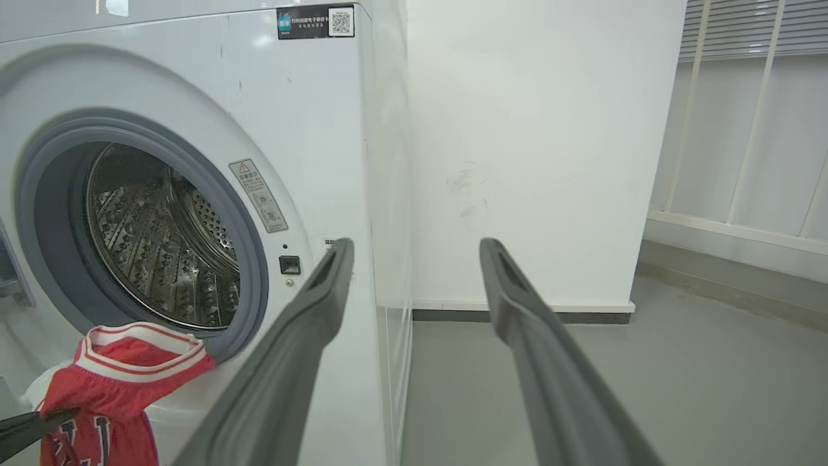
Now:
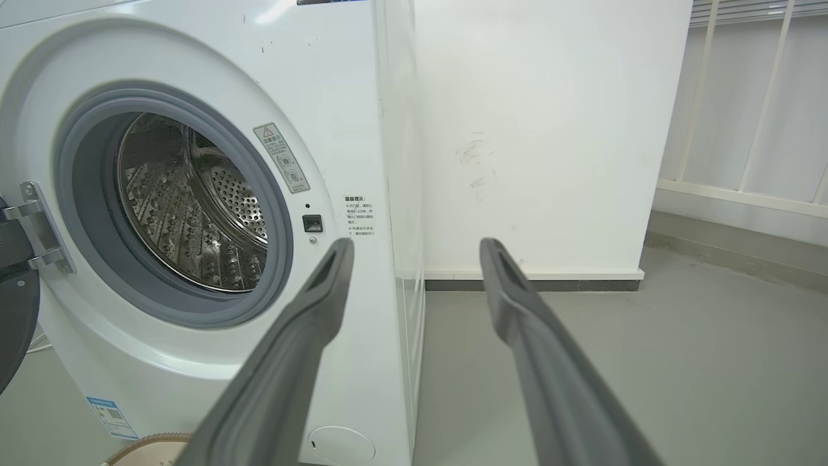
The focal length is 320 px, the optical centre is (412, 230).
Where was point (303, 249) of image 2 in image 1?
[278, 292]
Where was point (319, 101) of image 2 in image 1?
[300, 140]
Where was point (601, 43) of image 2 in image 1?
[592, 79]
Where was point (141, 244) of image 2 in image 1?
[107, 274]
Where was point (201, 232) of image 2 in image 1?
[178, 258]
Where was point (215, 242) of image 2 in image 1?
[192, 269]
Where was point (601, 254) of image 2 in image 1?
[592, 286]
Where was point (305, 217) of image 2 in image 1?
[282, 258]
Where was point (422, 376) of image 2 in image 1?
[407, 415]
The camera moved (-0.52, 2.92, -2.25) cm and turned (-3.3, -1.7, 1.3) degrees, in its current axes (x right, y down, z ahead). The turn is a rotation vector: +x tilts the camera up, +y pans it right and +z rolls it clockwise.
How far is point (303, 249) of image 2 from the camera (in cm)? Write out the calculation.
Match in image 1: (278, 292)
Lens distortion: small
Without the rotation = (278, 292) rotated by (3.3, 1.7, -1.3) degrees = (291, 275)
Shift in y = 275 - 249 = 26 px
Pixels from centre = 275 - 230 = 45 px
Depth = (focal length × move down - pixels from centre × move ahead) / shift = (320 × 2.92 - 45 × (-2.25)) / 26 = (934.4 - (-101.25)) / 26 = 1035.65 / 26 = 39.8 cm
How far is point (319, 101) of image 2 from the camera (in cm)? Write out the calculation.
Match in image 1: (300, 140)
Lens distortion: small
Without the rotation = (300, 140) rotated by (3.3, 1.7, -1.3) degrees = (306, 123)
Shift in y = 123 - 101 = 22 px
Pixels from centre = 123 - 230 = -107 px
Depth = (focal length × move down - pixels from centre × move ahead) / shift = (320 × 2.92 - (-107) × (-2.25)) / 22 = (934.4 - 240.75) / 22 = 693.65 / 22 = 31.5 cm
